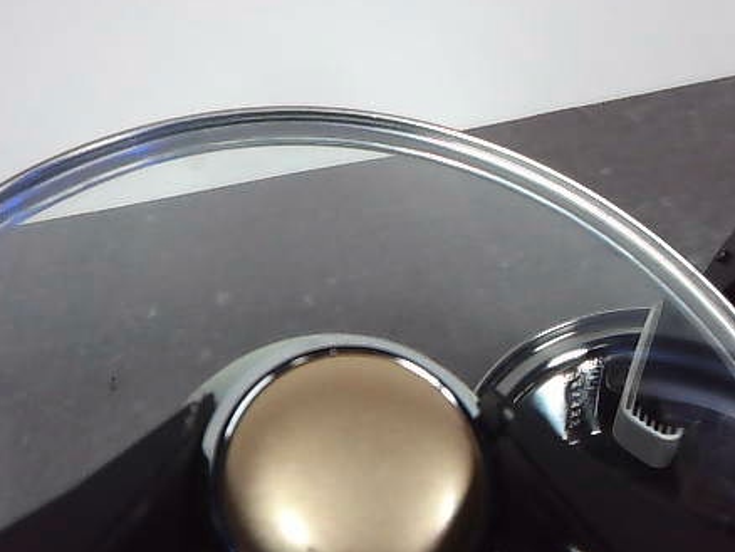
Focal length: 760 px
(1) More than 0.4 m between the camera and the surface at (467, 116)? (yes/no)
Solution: yes
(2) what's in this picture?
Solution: a close-up of a clear, curved-rimmed object that looks like a glass lid, with a shiny gold-toned round piece in front, a shiny metal round thing behind it, and a grey surface against a white background.
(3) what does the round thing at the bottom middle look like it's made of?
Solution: it looks like shiny metal, with a gold-toned face and a silvery rim.
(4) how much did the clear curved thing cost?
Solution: can't tell from the photo
